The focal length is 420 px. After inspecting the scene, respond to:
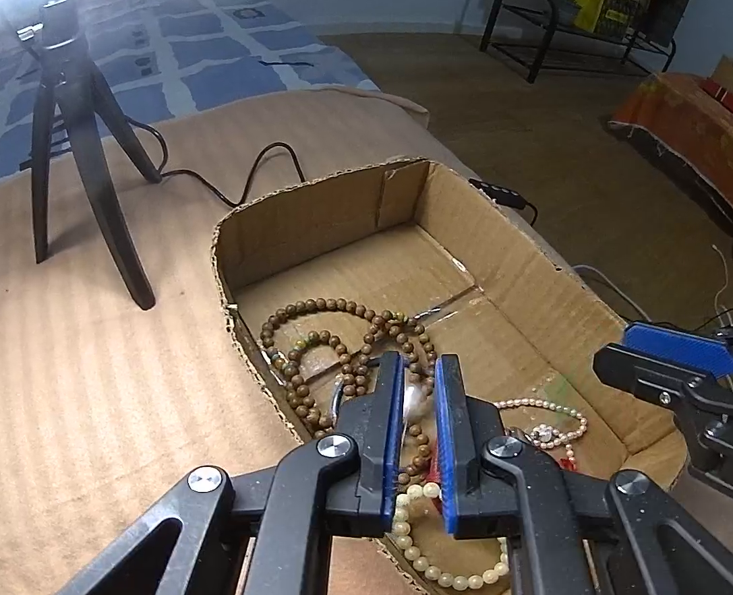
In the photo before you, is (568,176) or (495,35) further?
(495,35)

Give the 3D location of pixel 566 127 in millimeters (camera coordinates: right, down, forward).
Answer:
(685, -586, 1241)

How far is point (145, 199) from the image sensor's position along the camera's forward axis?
31.6 centimetres

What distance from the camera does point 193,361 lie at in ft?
0.783

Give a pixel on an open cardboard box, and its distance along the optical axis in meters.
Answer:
[578, 294], 0.230 meters

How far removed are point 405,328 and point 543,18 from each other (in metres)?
1.778

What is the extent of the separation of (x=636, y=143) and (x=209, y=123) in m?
1.489

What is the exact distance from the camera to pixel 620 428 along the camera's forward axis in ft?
0.739

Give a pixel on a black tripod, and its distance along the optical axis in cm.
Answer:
[96,161], 20.5 cm

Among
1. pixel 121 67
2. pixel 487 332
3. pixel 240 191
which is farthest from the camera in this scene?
pixel 121 67

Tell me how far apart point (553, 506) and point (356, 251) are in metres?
0.250

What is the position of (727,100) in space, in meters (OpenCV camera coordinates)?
(1.403, -0.753, 1.031)

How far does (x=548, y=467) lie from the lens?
7.1cm

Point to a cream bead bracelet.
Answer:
(456, 573)

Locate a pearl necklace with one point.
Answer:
(551, 422)

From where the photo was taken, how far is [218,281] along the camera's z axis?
0.197m

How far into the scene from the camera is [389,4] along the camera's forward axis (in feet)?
4.824

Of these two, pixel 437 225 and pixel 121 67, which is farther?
pixel 121 67

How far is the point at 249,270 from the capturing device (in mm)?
260

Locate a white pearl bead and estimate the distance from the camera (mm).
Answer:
(416,398), 237 mm

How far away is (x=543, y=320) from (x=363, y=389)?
4.94 inches

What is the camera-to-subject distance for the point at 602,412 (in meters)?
0.234
